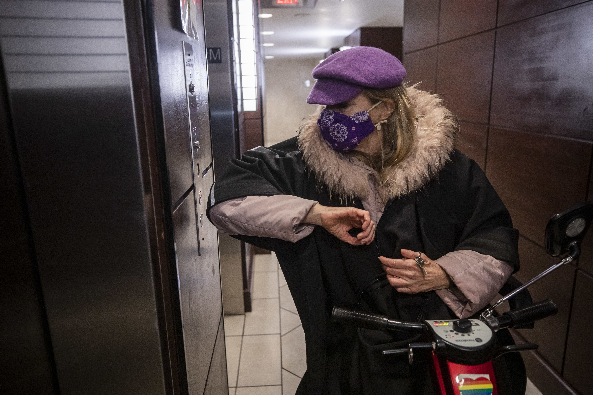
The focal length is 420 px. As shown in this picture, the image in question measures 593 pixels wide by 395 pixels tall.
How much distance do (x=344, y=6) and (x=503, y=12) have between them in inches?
151

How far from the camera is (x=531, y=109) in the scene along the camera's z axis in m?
2.27

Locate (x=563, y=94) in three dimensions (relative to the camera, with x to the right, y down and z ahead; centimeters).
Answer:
(130, -50, 202)

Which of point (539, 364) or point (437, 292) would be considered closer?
point (437, 292)

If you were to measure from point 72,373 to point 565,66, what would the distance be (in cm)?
233

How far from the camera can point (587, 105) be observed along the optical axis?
1875mm

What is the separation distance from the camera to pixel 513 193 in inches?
97.0

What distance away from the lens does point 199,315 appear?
4.27 feet

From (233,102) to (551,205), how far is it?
78.0 inches

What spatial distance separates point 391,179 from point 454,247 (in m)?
0.31

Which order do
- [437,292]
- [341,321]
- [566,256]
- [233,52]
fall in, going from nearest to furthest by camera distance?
[341,321] < [437,292] < [566,256] < [233,52]

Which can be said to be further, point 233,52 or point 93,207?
point 233,52

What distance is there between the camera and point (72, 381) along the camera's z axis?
0.99 m

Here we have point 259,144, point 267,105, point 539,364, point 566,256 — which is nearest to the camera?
point 566,256

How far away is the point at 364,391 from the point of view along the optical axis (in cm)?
130

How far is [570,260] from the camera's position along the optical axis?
1003mm

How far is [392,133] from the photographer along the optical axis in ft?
4.56

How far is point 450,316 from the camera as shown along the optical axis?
127cm

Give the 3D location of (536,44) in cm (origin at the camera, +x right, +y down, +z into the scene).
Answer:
(128, -81, 222)

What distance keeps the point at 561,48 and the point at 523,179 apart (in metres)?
0.70

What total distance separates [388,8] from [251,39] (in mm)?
3492

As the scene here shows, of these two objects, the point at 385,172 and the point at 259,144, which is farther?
the point at 259,144

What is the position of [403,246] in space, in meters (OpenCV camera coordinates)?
(0.33, 0.15, 1.28)
